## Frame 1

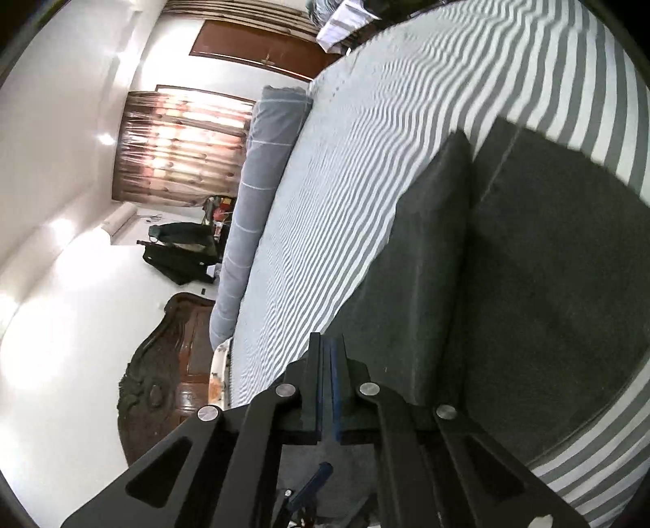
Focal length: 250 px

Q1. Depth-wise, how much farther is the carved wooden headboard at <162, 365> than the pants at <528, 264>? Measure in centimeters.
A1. 141.1

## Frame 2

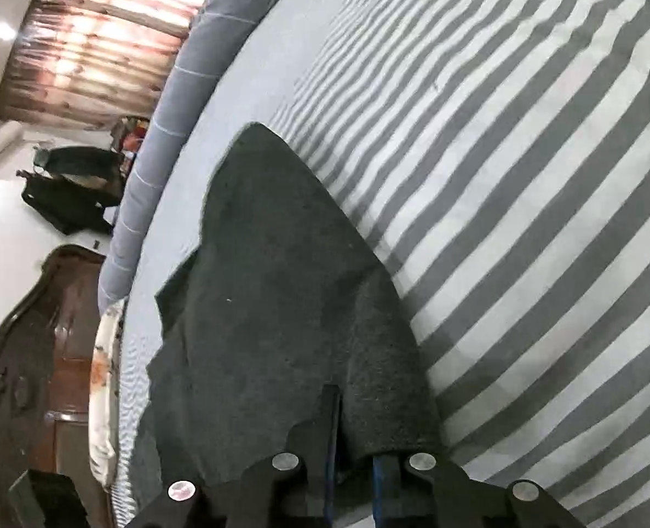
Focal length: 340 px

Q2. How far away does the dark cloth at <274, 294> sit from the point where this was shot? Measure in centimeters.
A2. 15.9

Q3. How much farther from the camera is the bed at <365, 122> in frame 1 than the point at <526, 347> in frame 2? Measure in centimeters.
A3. 22.4

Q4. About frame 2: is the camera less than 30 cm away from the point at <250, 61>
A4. no

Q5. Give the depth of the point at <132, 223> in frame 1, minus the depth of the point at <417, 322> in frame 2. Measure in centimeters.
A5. 254.1

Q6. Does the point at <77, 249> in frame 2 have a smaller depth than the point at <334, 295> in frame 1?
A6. no

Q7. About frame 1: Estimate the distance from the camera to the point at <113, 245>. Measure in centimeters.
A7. 217.8

